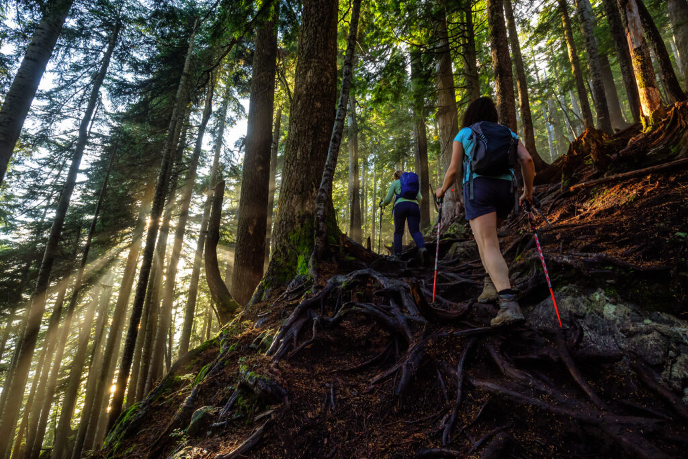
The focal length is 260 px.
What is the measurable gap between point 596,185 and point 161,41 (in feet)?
55.6

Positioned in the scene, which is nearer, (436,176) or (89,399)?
(89,399)

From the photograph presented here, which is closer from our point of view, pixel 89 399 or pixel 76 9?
pixel 76 9

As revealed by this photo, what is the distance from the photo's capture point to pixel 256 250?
6.46 metres

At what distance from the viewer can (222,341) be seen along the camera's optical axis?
11.7 ft

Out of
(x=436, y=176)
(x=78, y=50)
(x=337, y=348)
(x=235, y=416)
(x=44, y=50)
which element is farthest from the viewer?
(x=436, y=176)

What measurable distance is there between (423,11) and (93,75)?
15.7 metres

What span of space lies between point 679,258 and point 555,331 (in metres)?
1.26

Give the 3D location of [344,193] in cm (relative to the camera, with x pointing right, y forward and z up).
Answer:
(4, 2767, 374)

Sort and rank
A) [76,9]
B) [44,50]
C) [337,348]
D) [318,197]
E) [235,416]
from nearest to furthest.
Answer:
[235,416]
[337,348]
[318,197]
[44,50]
[76,9]

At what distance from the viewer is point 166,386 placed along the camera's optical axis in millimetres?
3318

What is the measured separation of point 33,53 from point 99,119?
988cm

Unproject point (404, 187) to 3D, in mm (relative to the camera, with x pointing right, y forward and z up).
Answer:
(1450, 6359, 1021)

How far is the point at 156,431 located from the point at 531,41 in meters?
18.4

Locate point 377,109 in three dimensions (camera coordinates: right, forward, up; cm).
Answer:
(130, 1031, 468)

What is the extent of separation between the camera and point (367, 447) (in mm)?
1681

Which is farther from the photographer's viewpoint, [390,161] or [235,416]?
[390,161]

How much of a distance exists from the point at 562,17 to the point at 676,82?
1089cm

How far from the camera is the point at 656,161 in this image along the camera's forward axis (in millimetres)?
3520

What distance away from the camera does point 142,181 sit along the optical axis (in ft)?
51.1

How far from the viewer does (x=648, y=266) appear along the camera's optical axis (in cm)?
231

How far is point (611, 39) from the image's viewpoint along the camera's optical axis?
487 inches

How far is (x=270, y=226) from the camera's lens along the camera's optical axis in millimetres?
14820
